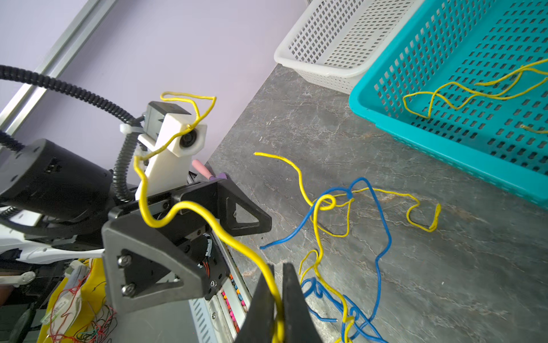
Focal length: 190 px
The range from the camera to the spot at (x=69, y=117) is 46.2 centimetres.
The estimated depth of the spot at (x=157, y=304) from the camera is 14.0 centimetres.
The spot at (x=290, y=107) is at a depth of 50.6 centimetres.
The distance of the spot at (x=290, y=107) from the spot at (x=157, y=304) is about 45.3 centimetres.
